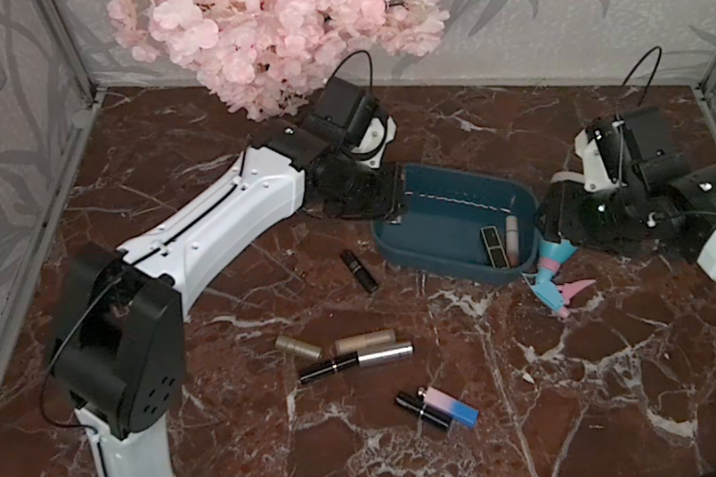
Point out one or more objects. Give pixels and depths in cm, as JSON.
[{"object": "black gold square lipstick", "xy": [497, 235], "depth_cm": 100.2}, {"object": "pink blue gradient lipstick", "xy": [467, 413], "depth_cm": 84.3}, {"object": "beige lipstick tube", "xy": [373, 339], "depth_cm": 90.5}, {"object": "black silver mascara tube", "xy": [395, 351], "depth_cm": 88.7}, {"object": "small black lipstick tube", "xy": [355, 265], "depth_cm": 97.5}]
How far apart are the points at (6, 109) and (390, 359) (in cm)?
70.1
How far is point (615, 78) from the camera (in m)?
1.274
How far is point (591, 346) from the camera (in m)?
0.918
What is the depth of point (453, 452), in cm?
82.6
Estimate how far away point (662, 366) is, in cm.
89.5
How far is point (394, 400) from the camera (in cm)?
85.9
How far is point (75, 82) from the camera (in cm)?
122.5
